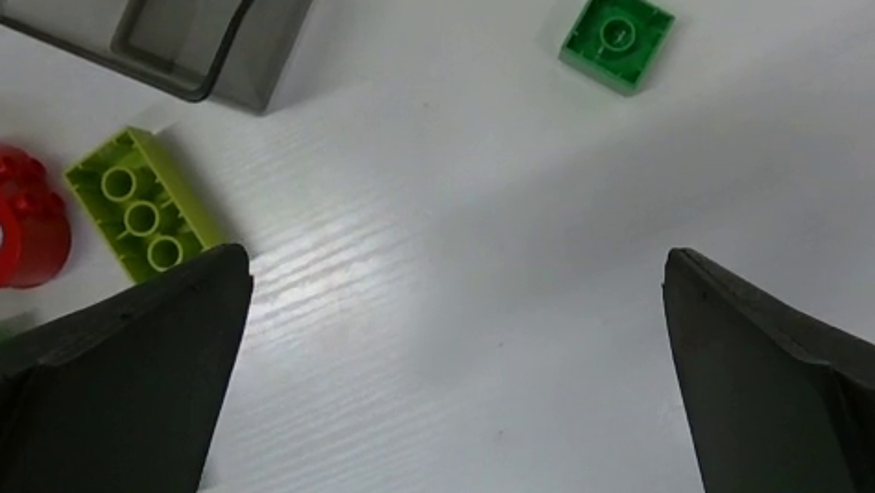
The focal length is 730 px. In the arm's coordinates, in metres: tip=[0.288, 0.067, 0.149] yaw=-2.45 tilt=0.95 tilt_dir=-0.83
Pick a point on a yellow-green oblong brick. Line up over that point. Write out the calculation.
Yellow-green oblong brick: pixel (143, 202)
Spot straight below the gripper: (491, 249)
Offset right in the image ≈ -0.129 m
Offset up in the image ≈ 0.016 m
Image right, in the arm's axes = (cos(yaw), sin(yaw)) = (cos(-2.45), sin(-2.45)) = (-0.770, -0.638)
Image up, in the arm's axes = (-sin(yaw), cos(yaw)) = (0.638, -0.770)
Move = offset right × image right + offset up × image up = -0.129 × (-0.770, -0.638) + 0.016 × (0.638, -0.770) = (0.110, 0.070) m
Target = tip + move = (0.288, 0.067) + (0.110, 0.070) = (0.398, 0.137) m
Length of the move = √(0.110² + 0.070²) = 0.130 m
Already lined up (within 0.02 m)? 0.130 ≥ 0.02, so no
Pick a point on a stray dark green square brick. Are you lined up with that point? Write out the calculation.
Stray dark green square brick: pixel (619, 36)
Spot straight below the gripper: (491, 249)
Offset right in the image ≈ 0.049 m
Offset up in the image ≈ 0.081 m
Image right, in the arm's axes = (cos(yaw), sin(yaw)) = (cos(-2.45), sin(-2.45)) = (-0.770, -0.638)
Image up, in the arm's axes = (-sin(yaw), cos(yaw)) = (0.638, -0.770)
Move = offset right × image right + offset up × image up = 0.049 × (-0.770, -0.638) + 0.081 × (0.638, -0.770) = (0.014, -0.094) m
Target = tip + move = (0.288, 0.067) + (0.014, -0.094) = (0.302, -0.027) m
Length of the move = √(0.014² + (-0.094)²) = 0.095 m
Lined up (within 0.02 m)? 0.095 ≥ 0.02, so no
